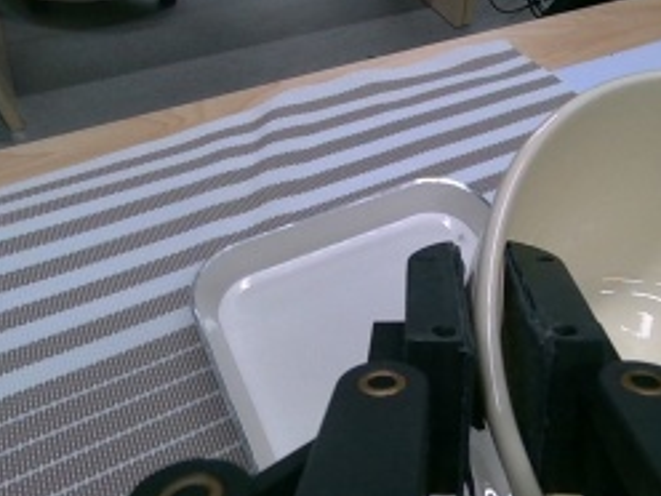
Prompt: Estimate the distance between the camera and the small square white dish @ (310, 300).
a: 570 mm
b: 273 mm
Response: b

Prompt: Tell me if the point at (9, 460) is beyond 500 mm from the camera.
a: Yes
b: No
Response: b

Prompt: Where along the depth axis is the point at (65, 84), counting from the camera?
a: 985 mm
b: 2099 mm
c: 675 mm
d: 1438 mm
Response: d

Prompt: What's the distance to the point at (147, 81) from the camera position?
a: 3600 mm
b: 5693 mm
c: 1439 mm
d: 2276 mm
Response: c

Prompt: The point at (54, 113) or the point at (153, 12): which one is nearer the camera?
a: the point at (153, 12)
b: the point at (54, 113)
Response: b

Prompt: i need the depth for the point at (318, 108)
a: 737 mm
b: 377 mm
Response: b

